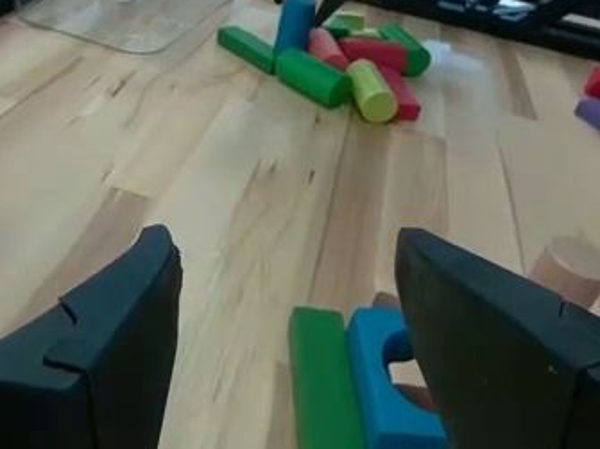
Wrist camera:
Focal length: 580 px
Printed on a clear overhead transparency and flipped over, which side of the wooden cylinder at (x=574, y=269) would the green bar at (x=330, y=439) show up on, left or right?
right

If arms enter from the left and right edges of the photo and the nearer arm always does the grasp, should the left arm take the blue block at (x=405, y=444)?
no

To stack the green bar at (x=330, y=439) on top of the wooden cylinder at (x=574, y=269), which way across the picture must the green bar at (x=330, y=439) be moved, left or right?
right

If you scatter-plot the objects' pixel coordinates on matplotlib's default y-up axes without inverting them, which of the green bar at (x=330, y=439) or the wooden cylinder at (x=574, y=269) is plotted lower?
the wooden cylinder

